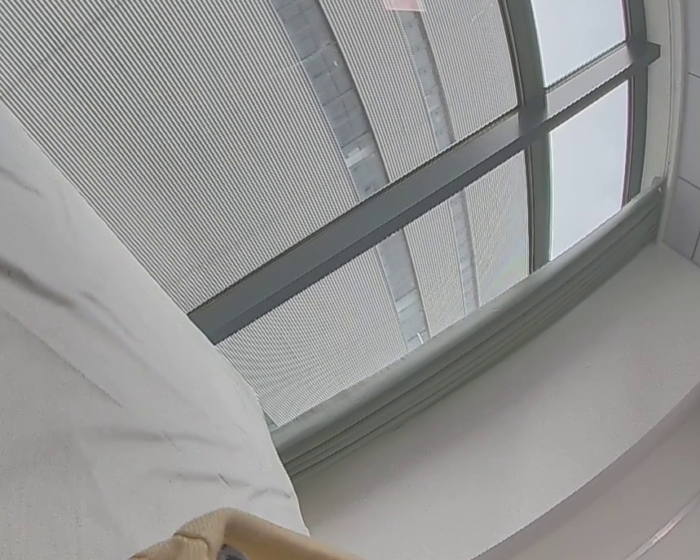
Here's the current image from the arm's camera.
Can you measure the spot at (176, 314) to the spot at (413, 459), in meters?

About 1.47 meters

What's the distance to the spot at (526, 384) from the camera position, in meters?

About 2.21 meters

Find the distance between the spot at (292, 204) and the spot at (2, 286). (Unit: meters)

About 1.17 meters

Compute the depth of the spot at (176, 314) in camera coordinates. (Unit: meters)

About 1.19 meters

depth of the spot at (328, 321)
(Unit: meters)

About 1.75 meters

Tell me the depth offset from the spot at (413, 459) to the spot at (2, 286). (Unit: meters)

About -1.70 meters

